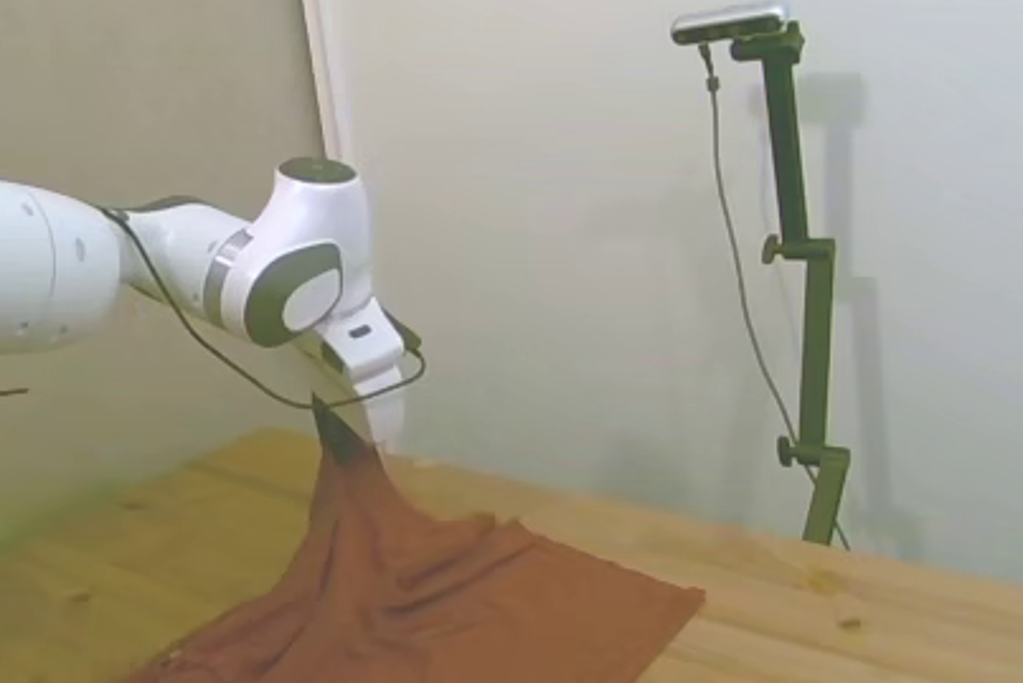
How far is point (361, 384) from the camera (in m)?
0.904
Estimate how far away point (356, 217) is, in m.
0.868
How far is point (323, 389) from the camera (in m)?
0.983
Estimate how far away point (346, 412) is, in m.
0.957
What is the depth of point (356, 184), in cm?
86.5
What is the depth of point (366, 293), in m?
0.923
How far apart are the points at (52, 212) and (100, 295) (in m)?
0.059
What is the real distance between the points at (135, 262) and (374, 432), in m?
0.267
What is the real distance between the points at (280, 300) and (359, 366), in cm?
12.2
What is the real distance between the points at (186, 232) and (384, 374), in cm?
22.0
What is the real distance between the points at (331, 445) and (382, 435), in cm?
12.1
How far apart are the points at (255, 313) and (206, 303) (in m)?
0.051
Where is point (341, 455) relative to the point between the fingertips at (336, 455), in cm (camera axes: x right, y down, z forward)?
0.6, -0.1, -0.9
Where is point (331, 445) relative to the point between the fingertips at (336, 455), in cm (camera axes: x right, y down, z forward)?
-0.3, -1.4, -2.7
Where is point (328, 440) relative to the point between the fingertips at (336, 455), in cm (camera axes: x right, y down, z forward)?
-0.6, -2.0, -2.6
